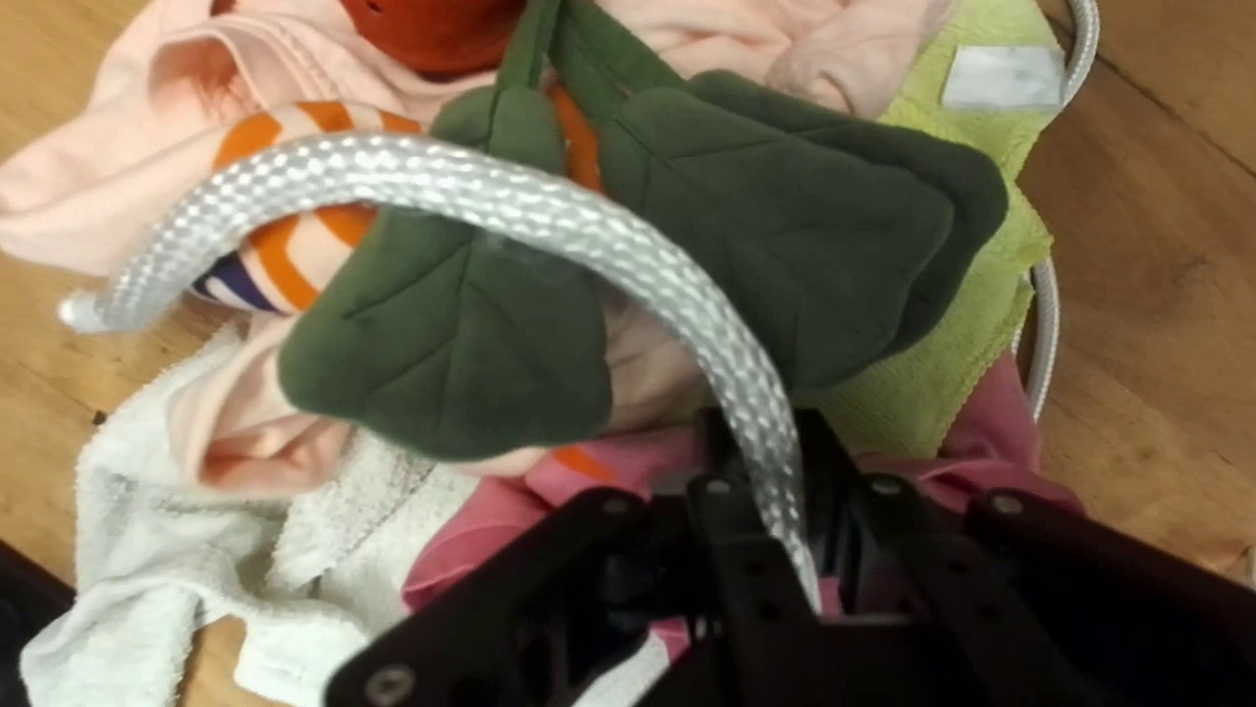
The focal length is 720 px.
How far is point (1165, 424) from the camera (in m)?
0.25
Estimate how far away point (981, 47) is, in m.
0.20
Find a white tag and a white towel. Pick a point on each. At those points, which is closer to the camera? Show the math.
White tag: pixel (1005, 77), depth: about 20.5 cm
White towel: pixel (193, 558), depth: about 23.3 cm
Compare the depths: 20.5 < 23.3
Answer: white tag
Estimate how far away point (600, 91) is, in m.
0.16
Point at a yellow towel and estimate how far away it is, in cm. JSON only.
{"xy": [891, 410], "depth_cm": 19.2}
